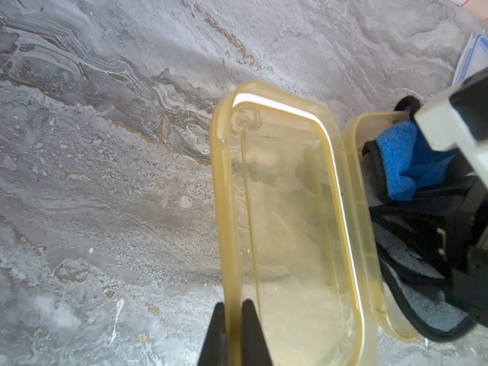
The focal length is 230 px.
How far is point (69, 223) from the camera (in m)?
0.168
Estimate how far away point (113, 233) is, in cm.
17.6
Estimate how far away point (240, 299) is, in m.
0.088
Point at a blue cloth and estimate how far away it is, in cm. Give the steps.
Location: (414, 166)
Endpoints: (395, 124), (429, 186)
Span in the image = √((429 - 395)² + (186 - 124)²) = 71 px
Physical span ≈ 5.0 cm
Distance = focal length × physical span / span in the image = 230 × 5.0 / 71 = 16.2 cm
